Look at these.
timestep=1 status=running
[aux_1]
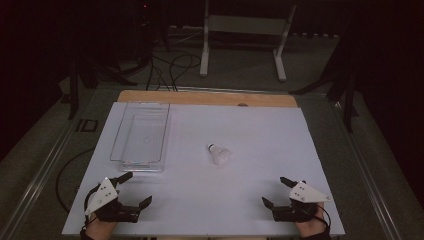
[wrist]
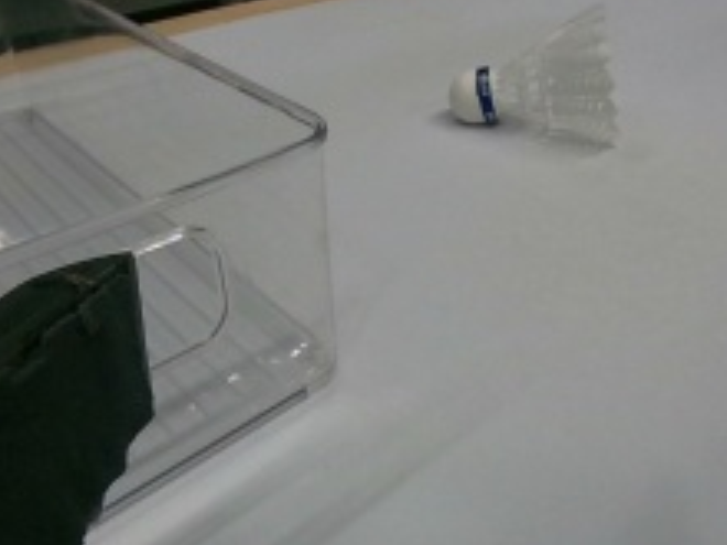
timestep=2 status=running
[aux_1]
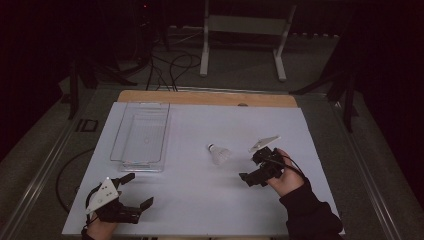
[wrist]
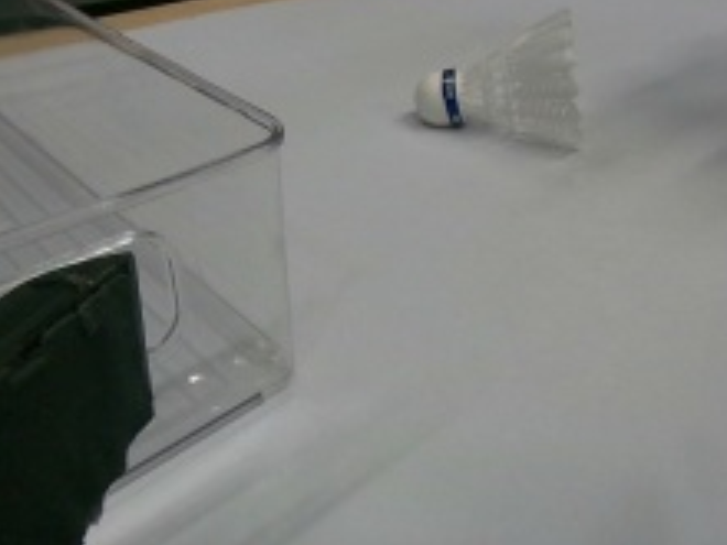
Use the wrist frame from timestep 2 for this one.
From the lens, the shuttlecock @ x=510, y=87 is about three hundred thirty-four millimetres away.
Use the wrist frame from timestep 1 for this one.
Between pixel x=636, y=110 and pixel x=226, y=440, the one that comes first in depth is pixel x=226, y=440.
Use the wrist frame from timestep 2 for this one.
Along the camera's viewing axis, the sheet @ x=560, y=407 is two hundred four millimetres out.
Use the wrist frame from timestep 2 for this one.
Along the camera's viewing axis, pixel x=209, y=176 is one hundred fifty-five millimetres out.
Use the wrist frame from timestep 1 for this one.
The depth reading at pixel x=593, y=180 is three hundred four millimetres.
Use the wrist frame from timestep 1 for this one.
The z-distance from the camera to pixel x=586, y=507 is one hundred seventy-four millimetres.
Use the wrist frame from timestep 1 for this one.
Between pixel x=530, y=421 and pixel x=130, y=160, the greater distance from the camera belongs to pixel x=130, y=160.
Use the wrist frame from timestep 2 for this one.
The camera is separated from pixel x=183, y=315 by one hundred seventy millimetres.
